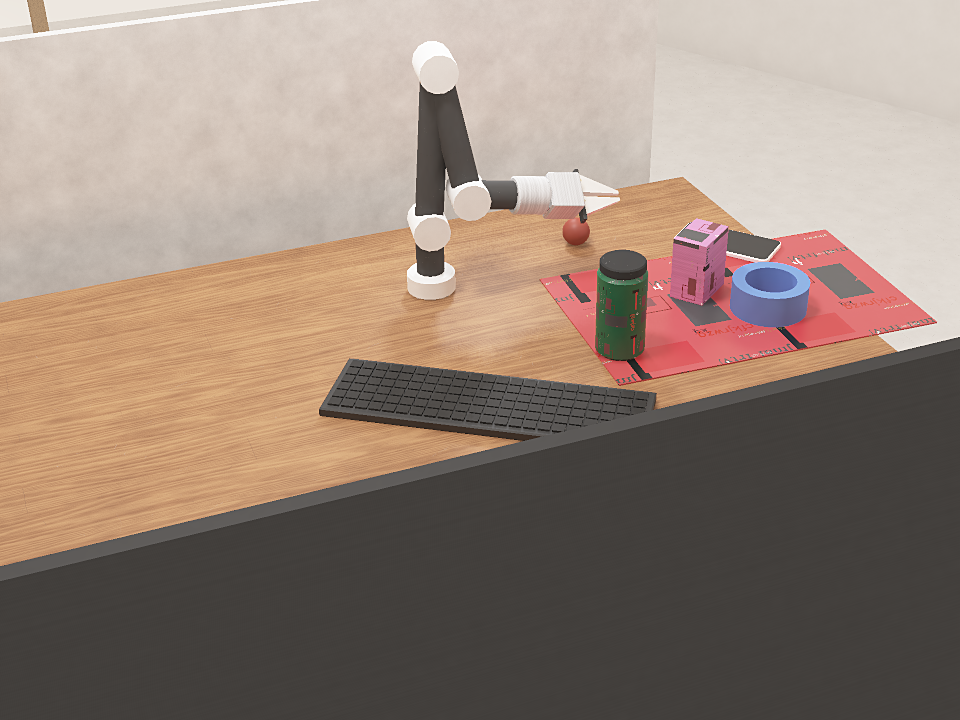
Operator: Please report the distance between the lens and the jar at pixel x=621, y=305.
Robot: Approx. 6.1 feet
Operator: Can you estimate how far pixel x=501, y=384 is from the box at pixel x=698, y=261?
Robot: Approx. 1.2 feet
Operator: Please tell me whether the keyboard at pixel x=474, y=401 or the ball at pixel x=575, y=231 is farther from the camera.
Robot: The ball
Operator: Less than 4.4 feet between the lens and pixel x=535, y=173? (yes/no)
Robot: No
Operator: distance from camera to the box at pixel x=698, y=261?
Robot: Approx. 6.6 feet
